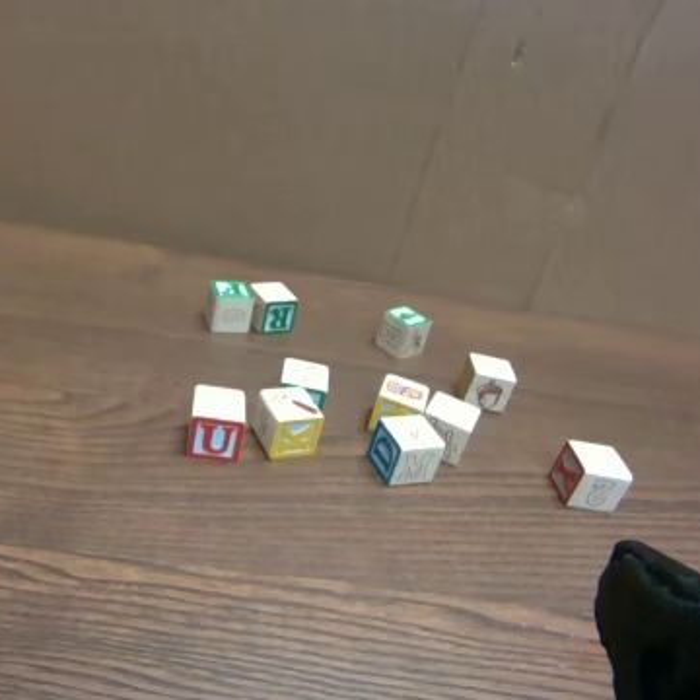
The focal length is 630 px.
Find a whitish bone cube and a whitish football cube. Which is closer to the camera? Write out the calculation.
Whitish bone cube: at (489, 380), depth ≈ 44.7 cm
Whitish football cube: at (594, 477), depth ≈ 37.1 cm
Comparison: 37.1 < 44.7
Closer to the camera: whitish football cube
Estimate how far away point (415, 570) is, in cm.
31.8
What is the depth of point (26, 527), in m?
0.298
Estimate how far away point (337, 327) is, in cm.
53.2
